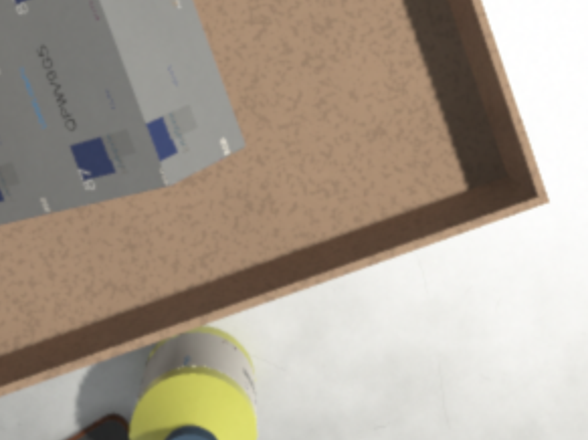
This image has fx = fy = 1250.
**Question:** What depth would a depth sensor at the camera report for pixel [330, 231]? Give it in cm. Round it. Digits only.
**Answer:** 70

**Question:** what depth is the bottle at [194, 412] at
Give it in cm. Round it. Digits only.
**Answer:** 60

**Question:** Which is farther away in this picture, pixel [170, 51] or pixel [33, 237]?
**Answer:** pixel [33, 237]

